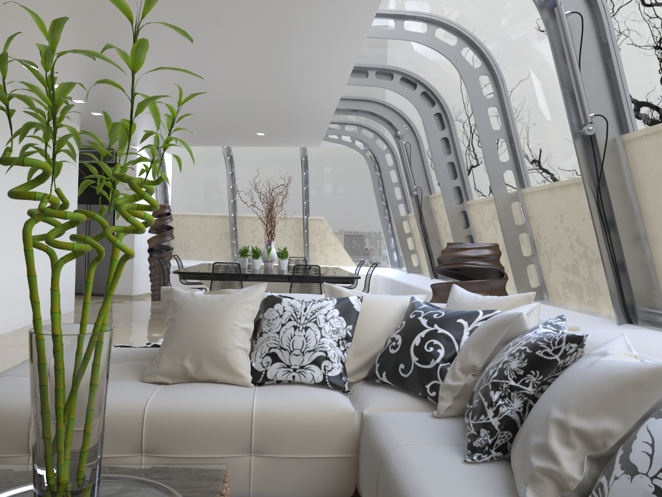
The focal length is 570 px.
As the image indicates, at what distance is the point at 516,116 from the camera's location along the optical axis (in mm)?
5054

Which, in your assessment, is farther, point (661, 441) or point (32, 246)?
point (32, 246)

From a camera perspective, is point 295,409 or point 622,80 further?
point 622,80

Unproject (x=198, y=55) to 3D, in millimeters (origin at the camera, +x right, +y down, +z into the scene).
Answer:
(-1238, -1801, 5369)

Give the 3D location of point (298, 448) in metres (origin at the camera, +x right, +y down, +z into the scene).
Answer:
(-0.14, 0.86, 2.47)

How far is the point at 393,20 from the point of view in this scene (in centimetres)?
526

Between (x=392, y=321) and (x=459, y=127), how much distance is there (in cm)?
400

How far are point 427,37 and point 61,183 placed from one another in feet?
19.2

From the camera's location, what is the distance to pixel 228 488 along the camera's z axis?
188 centimetres

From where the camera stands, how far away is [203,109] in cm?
754

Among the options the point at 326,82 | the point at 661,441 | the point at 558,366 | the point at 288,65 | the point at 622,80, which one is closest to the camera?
the point at 661,441

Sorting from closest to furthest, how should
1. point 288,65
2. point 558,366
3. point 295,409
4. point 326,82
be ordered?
point 558,366
point 295,409
point 288,65
point 326,82

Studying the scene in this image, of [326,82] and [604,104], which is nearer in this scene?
[604,104]

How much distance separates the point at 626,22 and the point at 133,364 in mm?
3439

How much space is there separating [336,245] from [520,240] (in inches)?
261

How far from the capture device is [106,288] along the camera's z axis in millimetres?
1517

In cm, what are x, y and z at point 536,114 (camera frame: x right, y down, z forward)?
(169, -110, 469)

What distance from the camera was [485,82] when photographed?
216 inches

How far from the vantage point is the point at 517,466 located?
1.65 m

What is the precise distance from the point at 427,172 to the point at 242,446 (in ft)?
20.5

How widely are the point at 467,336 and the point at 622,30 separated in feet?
7.15

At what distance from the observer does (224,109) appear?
754 centimetres

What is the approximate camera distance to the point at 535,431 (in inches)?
63.1
